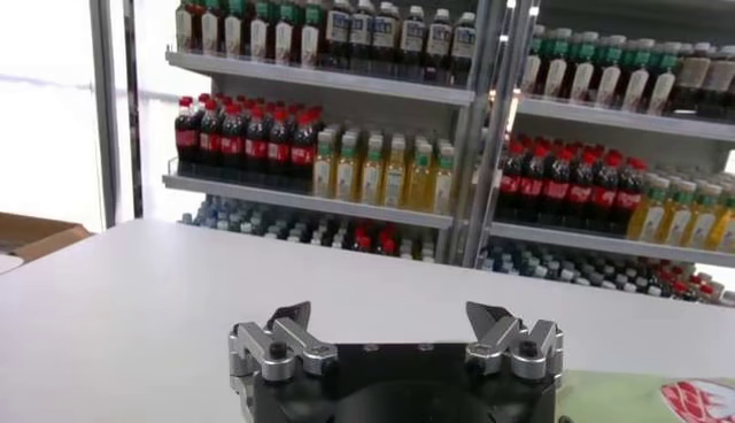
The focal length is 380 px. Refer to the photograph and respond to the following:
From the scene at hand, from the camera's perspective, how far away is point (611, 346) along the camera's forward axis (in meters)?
0.47

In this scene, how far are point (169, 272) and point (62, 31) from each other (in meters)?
1.92

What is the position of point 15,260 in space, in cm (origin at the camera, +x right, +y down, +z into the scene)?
(-43.6, 5.5, 45.8)

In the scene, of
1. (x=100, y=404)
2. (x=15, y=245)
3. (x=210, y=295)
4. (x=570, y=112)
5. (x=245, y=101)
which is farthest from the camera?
(x=15, y=245)

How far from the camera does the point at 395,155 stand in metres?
1.12

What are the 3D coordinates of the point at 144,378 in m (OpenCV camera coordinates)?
(-0.196, 0.141, 0.322)

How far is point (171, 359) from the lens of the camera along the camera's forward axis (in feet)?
1.14

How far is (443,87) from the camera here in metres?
1.05

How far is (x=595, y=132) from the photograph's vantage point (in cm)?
135.4

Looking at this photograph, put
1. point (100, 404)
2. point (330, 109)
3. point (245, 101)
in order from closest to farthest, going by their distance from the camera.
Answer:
point (100, 404)
point (245, 101)
point (330, 109)

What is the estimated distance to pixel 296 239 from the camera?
1209mm

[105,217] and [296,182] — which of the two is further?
[105,217]

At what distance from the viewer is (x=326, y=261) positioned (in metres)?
0.58

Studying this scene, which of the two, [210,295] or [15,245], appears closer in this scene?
[210,295]

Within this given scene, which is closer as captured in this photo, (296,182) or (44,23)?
(296,182)

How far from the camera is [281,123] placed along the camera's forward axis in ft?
3.65

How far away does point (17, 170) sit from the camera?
6.329ft

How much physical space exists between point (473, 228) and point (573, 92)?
486 millimetres

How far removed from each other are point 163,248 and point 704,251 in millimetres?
1405

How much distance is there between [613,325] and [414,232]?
0.87 meters

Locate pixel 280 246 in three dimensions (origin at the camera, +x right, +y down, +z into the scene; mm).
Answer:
(-145, 51, 608)

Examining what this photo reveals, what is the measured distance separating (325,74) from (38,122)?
172.2 cm

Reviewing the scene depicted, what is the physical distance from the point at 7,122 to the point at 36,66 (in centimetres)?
34.0
